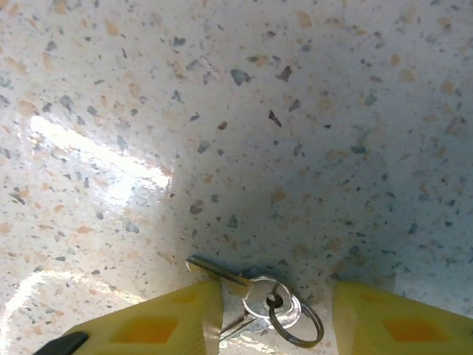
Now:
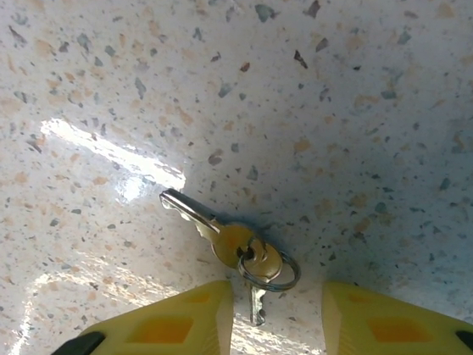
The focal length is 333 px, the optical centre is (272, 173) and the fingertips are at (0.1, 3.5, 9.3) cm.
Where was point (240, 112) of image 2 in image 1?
[219, 166]
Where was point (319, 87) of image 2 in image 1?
[293, 143]
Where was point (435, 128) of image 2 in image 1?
[402, 179]
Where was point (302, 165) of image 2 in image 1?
[279, 214]
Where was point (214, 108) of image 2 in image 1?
[194, 163]
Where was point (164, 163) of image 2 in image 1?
[146, 213]
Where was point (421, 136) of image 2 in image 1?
[390, 186]
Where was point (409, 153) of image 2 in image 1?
[379, 202]
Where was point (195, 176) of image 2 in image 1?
[177, 225]
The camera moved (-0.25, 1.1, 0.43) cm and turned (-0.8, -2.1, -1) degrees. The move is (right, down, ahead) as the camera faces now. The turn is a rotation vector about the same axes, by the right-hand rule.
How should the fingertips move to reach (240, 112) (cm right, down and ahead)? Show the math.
In image 1: (219, 166)
Lens distortion: small
With the camera's turn undone = (219, 166) rotated by (0.8, 2.1, 1) degrees = (232, 161)
Disparity in y = 161 − 112 = 49 px
Pixels from centre = 161 − 173 = -12 px
Depth = (focal length × move down − pixels from centre × move ahead) ÷ disparity = (333 × 1.1 − (-12) × 0.43) ÷ 49 = (366.3 − (-5.16)) ÷ 49 = 371.46 ÷ 49 = 7.6 cm
Right of the camera = (x − centre x) × depth ÷ focal length = (240 − 272) × 7.6 ÷ 333 = -0.7 cm
Down from the camera = (y − centre y) × depth ÷ focal length = (112 − 173) × 7.6 ÷ 333 = -1.4 cm
From the fingertips = (right, down, depth) − fingertips = (-0.7, -1.4, 7.6) − (0.1, 3.5, 9.3) = (-0.8, -4.9, -1.7) cm
Would closing now pinch that exact spot? no
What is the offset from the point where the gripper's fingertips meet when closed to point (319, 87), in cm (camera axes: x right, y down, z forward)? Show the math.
In image 1: (293, 143)
Lens distortion: small
With the camera's turn undone = (293, 143) rotated by (0.8, 2.1, 1) degrees = (306, 139)
Disparity in y = 139 − 87 = 52 px
Pixels from centre = 139 − 173 = -34 px
Depth = (focal length × move down − pixels from centre × move ahead) ÷ disparity = (333 × 1.1 − (-34) × 0.43) ÷ 52 = (366.3 − (-14.62)) ÷ 52 = 380.92 ÷ 52 = 7.3 cm
Right of the camera = (x − centre x) × depth ÷ focal length = (319 − 272) × 7.3 ÷ 333 = 1.0 cm
Down from the camera = (y − centre y) × depth ÷ focal length = (87 − 173) × 7.3 ÷ 333 = -1.9 cm
From the fingertips = (right, down, depth) − fingertips = (1.0, -1.9, 7.3) − (0.1, 3.5, 9.3) = (0.9, -5.4, -2.0) cm
Would closing now pinch that exact spot? no
